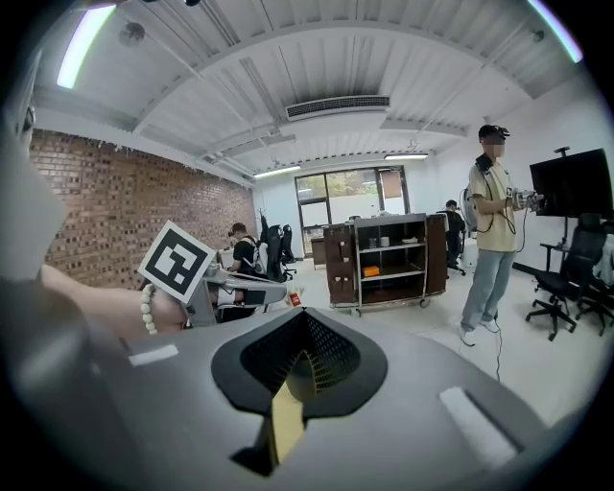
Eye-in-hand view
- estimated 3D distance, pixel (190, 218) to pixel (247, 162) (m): 2.21
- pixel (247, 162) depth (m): 3.43
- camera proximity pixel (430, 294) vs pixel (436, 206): pixel (430, 294)
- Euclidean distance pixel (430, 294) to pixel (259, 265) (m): 2.12
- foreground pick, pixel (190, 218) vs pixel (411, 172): pixel (190, 218)
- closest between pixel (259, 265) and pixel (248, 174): pixel (259, 265)
